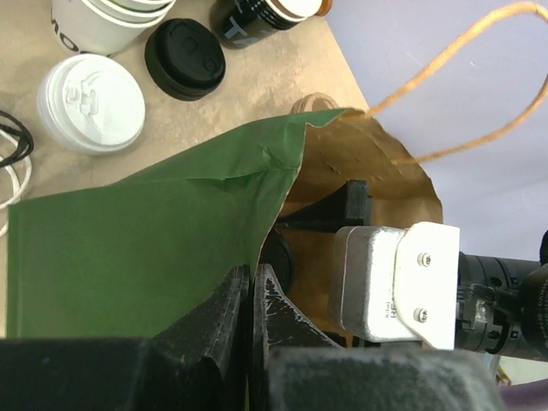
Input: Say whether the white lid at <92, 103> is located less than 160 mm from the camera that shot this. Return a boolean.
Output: false
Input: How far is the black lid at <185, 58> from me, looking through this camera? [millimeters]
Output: 401 mm
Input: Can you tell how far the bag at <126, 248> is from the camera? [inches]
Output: 7.1 in
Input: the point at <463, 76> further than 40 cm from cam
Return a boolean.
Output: true
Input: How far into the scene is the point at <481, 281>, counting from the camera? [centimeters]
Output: 19.7 cm
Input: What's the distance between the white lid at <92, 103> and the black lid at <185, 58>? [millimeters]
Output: 121 mm
